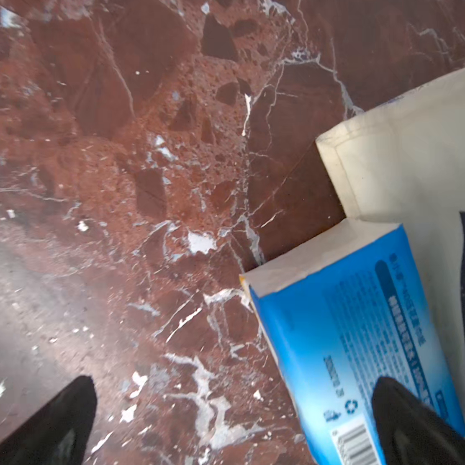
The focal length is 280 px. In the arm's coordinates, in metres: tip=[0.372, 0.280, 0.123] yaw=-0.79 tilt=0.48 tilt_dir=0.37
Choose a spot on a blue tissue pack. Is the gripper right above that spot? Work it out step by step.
Blue tissue pack: at (340, 303)
Spot straight below the gripper: (202, 298)
Error right in the image: about 0.064 m
Error up in the image: about 0.012 m
Image right, in the arm's axes = (cos(yaw), sin(yaw)) = (cos(-0.79), sin(-0.79)) = (0.704, -0.710)
Image up, in the arm's axes = (-sin(yaw), cos(yaw)) = (0.710, 0.704)
Move = error right * image right + error up * image up = 0.064 * (0.704, -0.710) + 0.012 * (0.710, 0.704) = (0.054, -0.037) m
New position = tip + move = (0.372, 0.280) + (0.054, -0.037) = (0.426, 0.243) m
Distance to move = sqrt(0.054^2 + (-0.037)^2) = 0.065 m
Lined up (within 0.02 m)? 0.065 >= 0.02, so no
